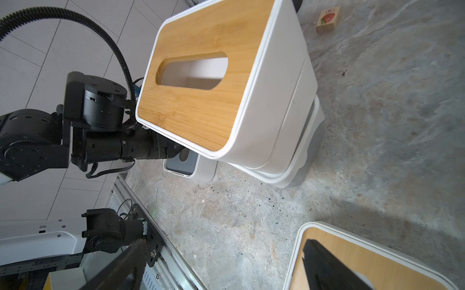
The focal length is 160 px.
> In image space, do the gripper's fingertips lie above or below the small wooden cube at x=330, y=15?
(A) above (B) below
B
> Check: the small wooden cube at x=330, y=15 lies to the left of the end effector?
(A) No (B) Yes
A
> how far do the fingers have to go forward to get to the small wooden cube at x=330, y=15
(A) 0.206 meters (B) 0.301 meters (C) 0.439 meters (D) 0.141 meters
B
